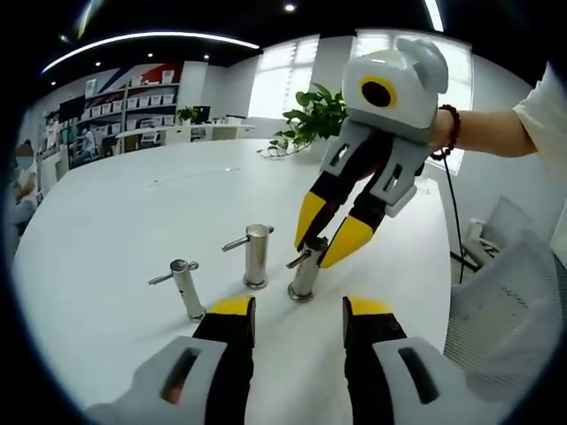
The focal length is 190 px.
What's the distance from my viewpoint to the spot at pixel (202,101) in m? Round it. 4.1 meters
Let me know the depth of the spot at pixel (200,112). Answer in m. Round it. 2.9 meters
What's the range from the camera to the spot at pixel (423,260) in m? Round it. 0.3 meters
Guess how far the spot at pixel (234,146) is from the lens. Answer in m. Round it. 0.9 meters
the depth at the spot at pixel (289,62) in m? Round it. 2.8 meters
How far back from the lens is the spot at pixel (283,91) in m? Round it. 3.1 meters
